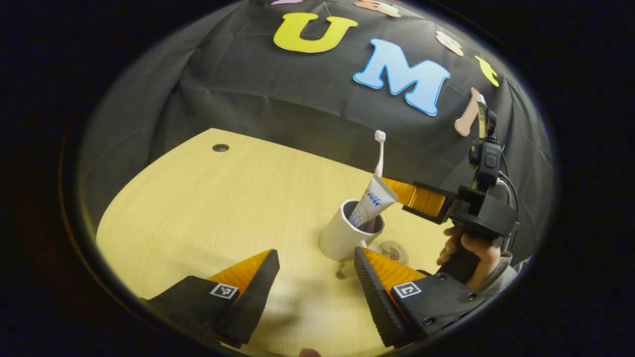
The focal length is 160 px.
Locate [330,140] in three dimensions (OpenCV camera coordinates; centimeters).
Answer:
(6.8, -25.2, 81.9)

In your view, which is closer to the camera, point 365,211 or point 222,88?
point 365,211

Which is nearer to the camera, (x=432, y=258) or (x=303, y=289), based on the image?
(x=303, y=289)

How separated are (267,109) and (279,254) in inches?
30.05

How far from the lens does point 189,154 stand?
1.525 ft

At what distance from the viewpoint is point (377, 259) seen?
0.119m

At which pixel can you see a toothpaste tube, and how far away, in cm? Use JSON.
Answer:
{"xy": [373, 199], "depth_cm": 24.7}

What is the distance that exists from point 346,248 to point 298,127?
27.52 inches

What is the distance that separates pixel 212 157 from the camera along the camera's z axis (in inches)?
19.81

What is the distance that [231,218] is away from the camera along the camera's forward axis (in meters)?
0.343

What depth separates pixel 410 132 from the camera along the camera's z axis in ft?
2.493

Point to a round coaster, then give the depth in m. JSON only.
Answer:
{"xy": [395, 252], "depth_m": 0.402}

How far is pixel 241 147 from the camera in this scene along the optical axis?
0.631 meters

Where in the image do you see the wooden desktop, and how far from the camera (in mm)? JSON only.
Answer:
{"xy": [213, 213], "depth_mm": 331}

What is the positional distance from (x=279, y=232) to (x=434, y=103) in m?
1.056

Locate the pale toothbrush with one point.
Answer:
(380, 154)

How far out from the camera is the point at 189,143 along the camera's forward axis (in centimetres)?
52.4

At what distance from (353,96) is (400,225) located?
27.85 inches

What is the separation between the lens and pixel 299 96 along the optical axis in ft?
2.263

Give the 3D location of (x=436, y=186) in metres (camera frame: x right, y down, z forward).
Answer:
(0.706, 0.034, 0.747)

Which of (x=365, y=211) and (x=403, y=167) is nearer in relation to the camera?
(x=365, y=211)

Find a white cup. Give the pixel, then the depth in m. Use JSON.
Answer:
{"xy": [340, 235], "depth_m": 0.298}
